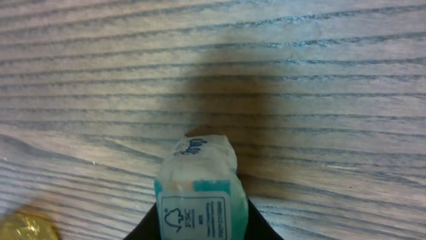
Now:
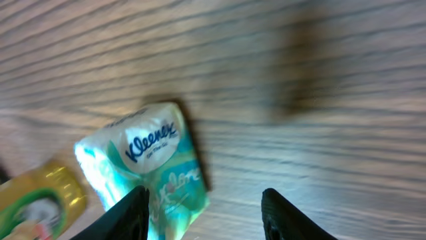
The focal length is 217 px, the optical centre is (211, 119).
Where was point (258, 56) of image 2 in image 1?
[389, 120]
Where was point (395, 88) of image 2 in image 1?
out of view
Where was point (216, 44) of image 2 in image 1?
[340, 97]
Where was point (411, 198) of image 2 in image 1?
out of view
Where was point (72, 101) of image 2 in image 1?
[104, 130]
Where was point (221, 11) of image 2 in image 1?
[357, 64]
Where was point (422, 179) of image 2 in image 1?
out of view
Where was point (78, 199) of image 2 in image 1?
out of view
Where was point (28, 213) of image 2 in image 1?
out of view
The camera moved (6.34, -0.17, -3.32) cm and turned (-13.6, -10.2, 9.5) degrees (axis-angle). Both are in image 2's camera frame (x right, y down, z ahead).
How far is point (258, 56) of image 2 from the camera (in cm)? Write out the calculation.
Same point in image 1: (389, 120)
Lens distortion: small
Without the rotation = (389, 120) rotated by (13.6, 10.2, -9.5) degrees = (470, 21)
Shift in x = 470 - 258 = 212 px
Pixels from centre = 470 - 211 = 259 px
Depth = (focal length * move right - pixels from centre * move ahead) / shift = (217 * 6.34 - 259 * (-3.32)) / 212 = (1375.78 - (-859.88)) / 212 = 2235.66 / 212 = 10.5 cm
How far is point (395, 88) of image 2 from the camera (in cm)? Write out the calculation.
Same point in image 1: out of view, so can't triangulate
Depth ≈ 9.3 cm
